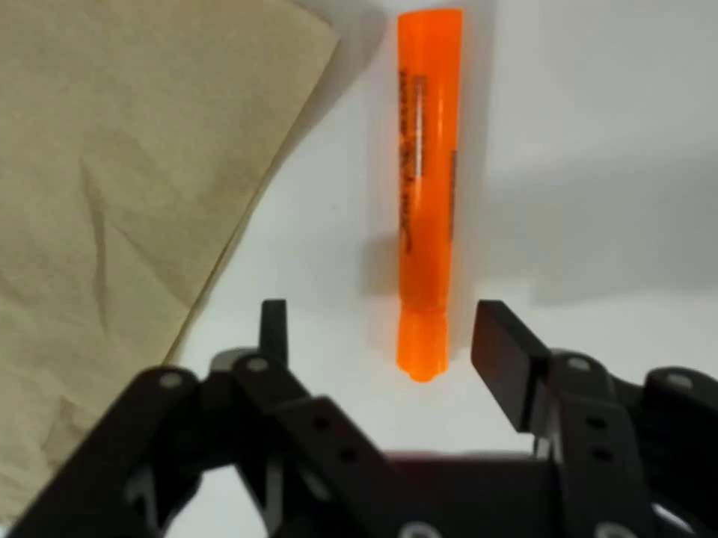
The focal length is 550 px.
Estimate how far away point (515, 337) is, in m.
0.14
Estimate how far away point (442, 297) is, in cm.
17.9
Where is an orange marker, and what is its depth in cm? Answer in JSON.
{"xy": [429, 28], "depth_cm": 14.9}
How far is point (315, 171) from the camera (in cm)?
18.0
